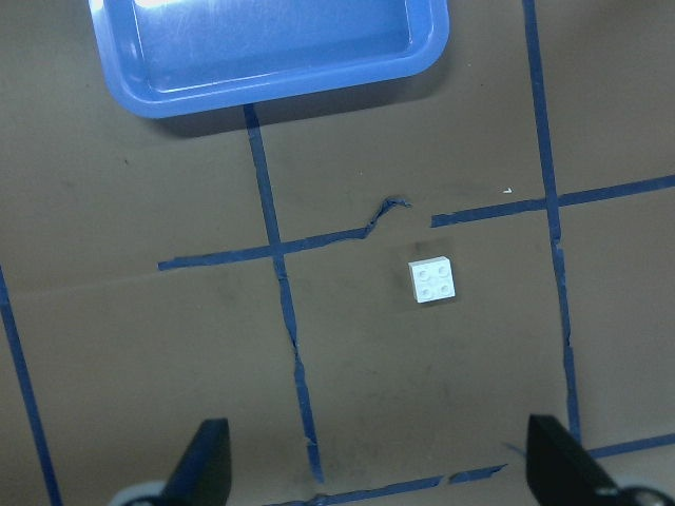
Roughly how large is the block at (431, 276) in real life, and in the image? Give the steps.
Actual size ~ 3.3 cm
Opposite edges: (428, 260), (436, 299)
Apparent size = sqrt((436 - 428)**2 + (299 - 260)**2) = 40 px
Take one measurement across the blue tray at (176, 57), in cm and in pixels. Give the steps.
Actual size ~ 25.2 cm
Opposite edges: (101, 58), (437, 58)
Apparent size = 437 - 101 = 336 px
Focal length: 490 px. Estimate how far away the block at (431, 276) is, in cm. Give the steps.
Distance = focal length * actual size / apparent size = 490 * 3.3 / 40 = 40.4 cm
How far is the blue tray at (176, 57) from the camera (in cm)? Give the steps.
Distance = focal length * actual size / apparent size = 490 * 25.2 / 336 = 36.8 cm
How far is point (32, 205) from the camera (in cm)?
41.1
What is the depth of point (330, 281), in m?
0.424
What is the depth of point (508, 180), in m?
0.416
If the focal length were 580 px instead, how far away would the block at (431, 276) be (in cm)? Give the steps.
Distance = focal length * actual size / apparent size = 580 * 3.3 / 40 = 47.9 cm
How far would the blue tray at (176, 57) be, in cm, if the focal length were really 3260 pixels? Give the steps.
Distance = focal length * actual size / apparent size = 3260 * 25.2 / 336 = 244.5 cm
